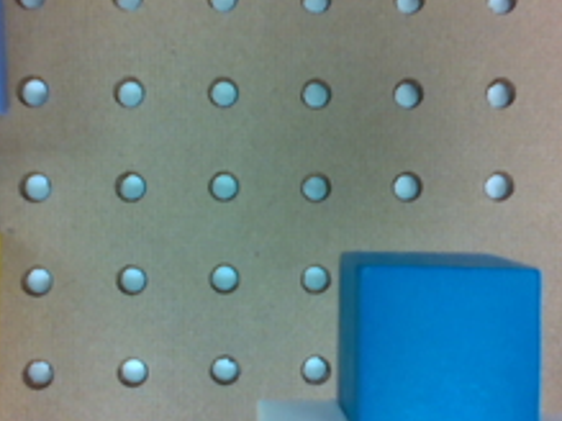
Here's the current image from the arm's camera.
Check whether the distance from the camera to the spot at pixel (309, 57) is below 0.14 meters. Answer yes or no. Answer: No
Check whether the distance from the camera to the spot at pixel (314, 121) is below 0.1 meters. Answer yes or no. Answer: No
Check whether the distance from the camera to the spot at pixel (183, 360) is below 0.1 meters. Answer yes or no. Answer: No
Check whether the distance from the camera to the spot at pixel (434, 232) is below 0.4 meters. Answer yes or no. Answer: Yes
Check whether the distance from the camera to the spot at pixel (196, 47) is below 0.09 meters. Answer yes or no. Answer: No
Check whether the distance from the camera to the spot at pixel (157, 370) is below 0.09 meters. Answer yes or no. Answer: No
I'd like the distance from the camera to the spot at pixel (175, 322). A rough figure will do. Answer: Approximately 0.21 meters
